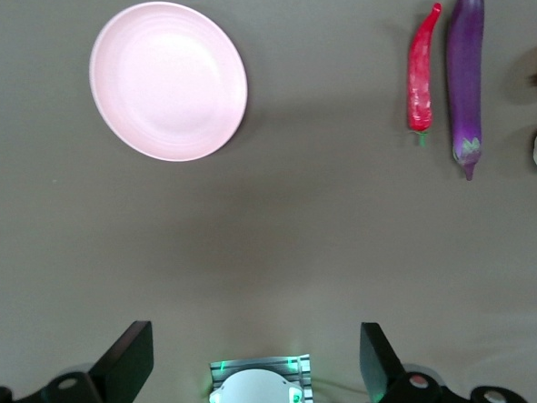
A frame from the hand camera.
Relative to the red chili pepper @ (419, 55), where is the pink plate @ (169, 78) along the camera's left/right, up/down and forward/back axes?
Left: 12.8 inches / down: 1.0 inches / forward: 0.5 inches
Picture the camera frozen in place: which way must the purple eggplant move to reach the horizontal centre of the image?
Left
If the gripper were moved 8 inches forward, would its fingertips stop short of the purple eggplant? Return a boolean.
True
Hey, if I want the gripper to line up with the purple eggplant, should it head down or up in the picture?
Up
